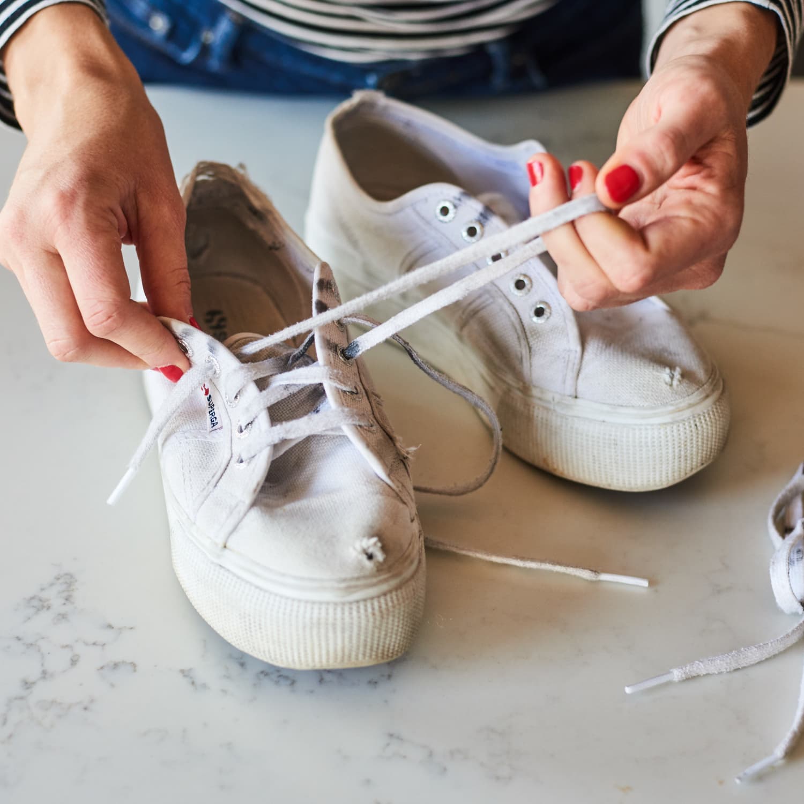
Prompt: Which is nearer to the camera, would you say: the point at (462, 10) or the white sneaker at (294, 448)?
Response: white sneaker at (294, 448)

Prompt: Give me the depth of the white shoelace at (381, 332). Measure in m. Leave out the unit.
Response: 0.521

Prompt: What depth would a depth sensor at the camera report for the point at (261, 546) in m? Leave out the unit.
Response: 0.500

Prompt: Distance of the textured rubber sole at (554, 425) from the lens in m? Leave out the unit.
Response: 0.596

